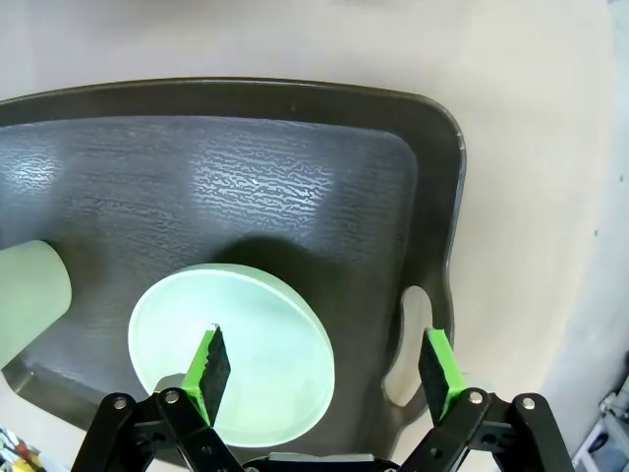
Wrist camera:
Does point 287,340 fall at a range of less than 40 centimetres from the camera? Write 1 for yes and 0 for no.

1

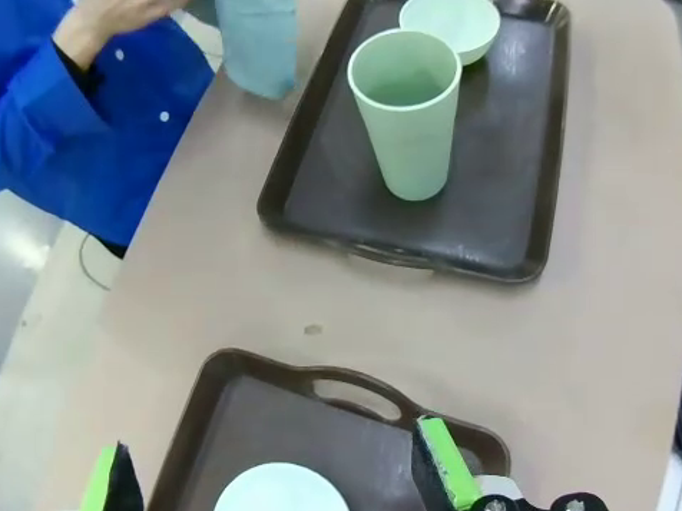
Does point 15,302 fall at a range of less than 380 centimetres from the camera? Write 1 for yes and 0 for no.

1

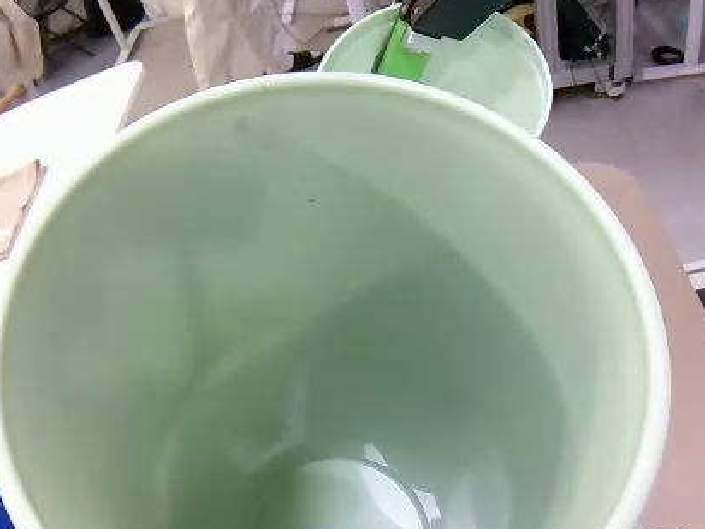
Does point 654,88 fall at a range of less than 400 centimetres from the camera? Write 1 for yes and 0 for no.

1

